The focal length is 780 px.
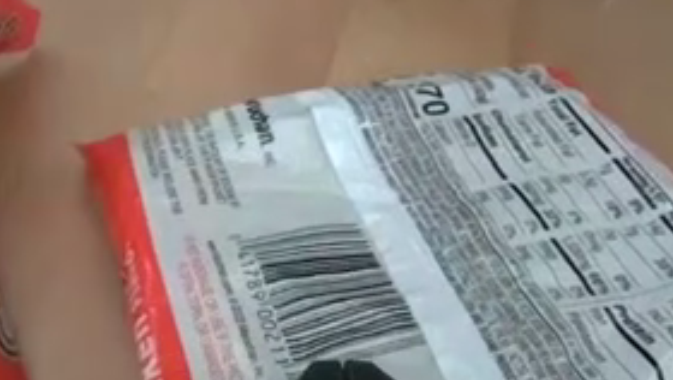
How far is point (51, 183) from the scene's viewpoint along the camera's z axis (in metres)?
0.15

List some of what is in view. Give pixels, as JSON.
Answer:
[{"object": "barcode", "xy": [306, 275]}, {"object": "orange packet", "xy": [573, 299]}]

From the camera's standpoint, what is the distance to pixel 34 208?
0.15 metres

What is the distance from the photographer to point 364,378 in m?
0.10

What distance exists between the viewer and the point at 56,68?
6.69 inches
